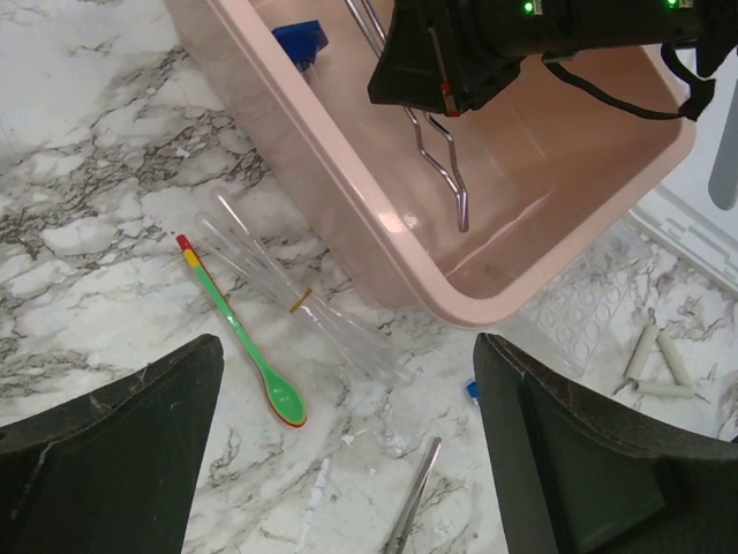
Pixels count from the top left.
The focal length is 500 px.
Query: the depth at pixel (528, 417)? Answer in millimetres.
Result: 100 millimetres
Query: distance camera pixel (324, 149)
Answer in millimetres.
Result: 213 millimetres
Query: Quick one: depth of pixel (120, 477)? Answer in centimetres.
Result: 9 centimetres
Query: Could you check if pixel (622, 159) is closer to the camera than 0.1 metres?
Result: no
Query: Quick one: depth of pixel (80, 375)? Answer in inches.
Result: 12 inches
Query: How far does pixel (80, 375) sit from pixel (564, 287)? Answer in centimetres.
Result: 36 centimetres
